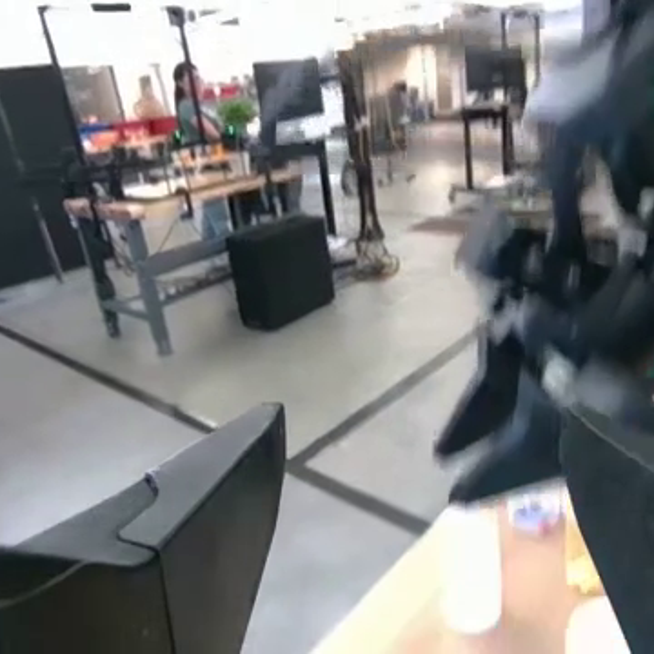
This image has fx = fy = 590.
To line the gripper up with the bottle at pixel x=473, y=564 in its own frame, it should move 4.1 centimetres right and 18.2 centimetres down.
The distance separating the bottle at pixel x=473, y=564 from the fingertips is 25.3 centimetres.
